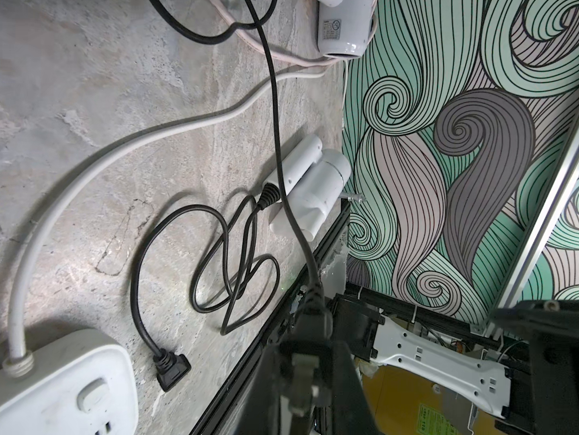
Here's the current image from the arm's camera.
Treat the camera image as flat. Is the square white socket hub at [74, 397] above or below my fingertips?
Below
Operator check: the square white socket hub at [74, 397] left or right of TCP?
Left
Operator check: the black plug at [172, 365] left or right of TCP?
Left
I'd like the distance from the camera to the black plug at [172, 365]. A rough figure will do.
24 centimetres
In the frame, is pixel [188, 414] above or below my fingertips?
Below
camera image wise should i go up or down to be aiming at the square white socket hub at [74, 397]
Down
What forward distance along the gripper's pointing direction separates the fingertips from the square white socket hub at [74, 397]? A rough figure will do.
3 centimetres
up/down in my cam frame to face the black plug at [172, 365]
Down
